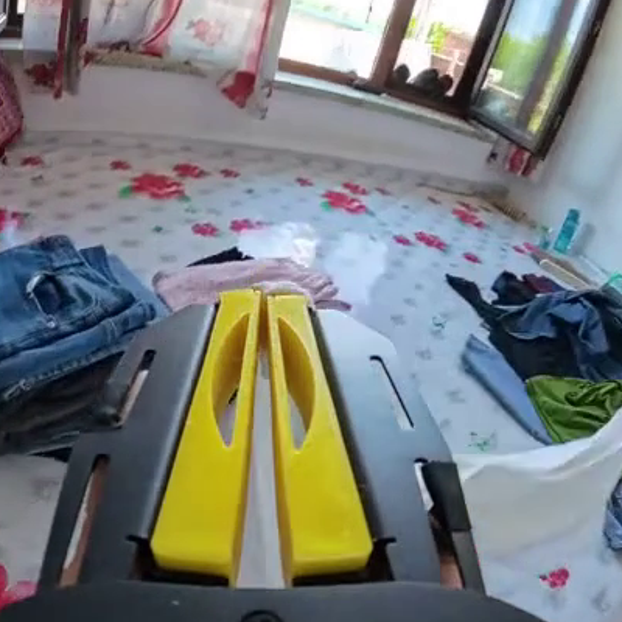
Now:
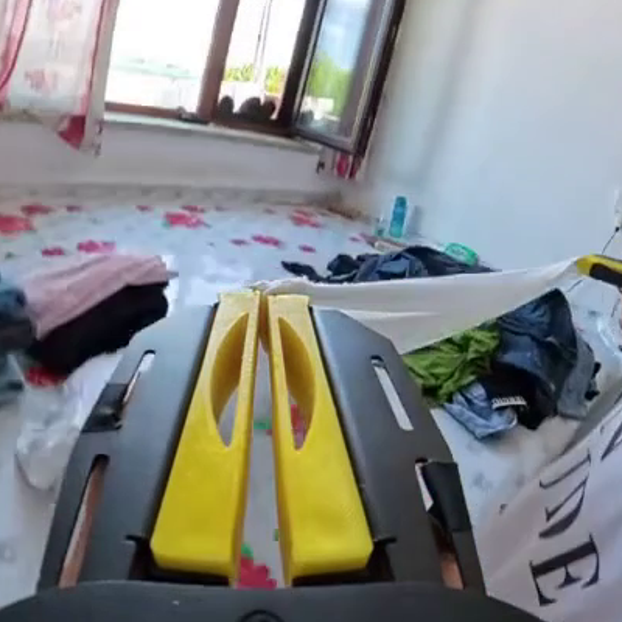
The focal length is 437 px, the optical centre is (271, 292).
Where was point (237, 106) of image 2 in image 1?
[412, 77]
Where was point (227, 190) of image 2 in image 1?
[391, 169]
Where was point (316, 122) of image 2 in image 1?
[494, 106]
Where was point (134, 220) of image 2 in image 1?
[292, 196]
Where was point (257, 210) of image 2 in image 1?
[420, 198]
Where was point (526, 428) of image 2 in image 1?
out of view
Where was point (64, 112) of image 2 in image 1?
[230, 67]
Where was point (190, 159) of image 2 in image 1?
[358, 132]
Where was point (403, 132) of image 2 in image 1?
[588, 139]
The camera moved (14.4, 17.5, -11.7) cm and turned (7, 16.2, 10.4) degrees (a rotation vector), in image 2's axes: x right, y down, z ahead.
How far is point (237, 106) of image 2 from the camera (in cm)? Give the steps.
Same point in image 1: (412, 77)
Lens distortion: too large to triangulate
Depth by eye: about 262.6 cm
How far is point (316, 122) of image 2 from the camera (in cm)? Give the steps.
Same point in image 1: (494, 106)
Lens distortion: too large to triangulate
Depth by eye: about 280.1 cm
